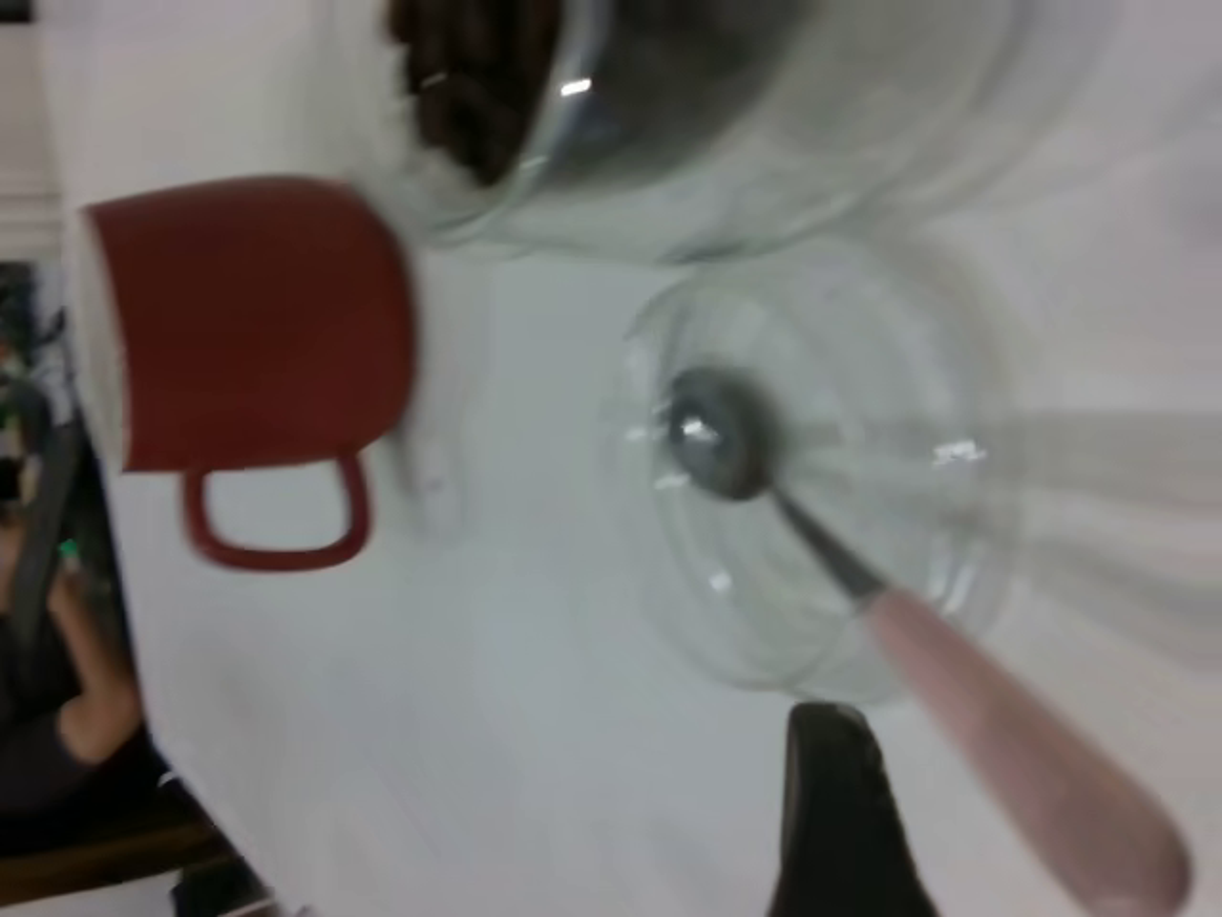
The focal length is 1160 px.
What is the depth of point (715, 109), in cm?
15.0
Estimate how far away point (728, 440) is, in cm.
22.5
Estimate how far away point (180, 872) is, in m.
2.134
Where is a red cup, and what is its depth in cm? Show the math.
Location: (249, 316)
Opposite edges: (244, 180), (244, 568)
Size in pixels = 568 - 180 = 388 px
Real size ≈ 11.8 cm
Distance from the camera = focal length * real size / size in pixels = 1160 * 11.8 / 388 = 35.3 cm
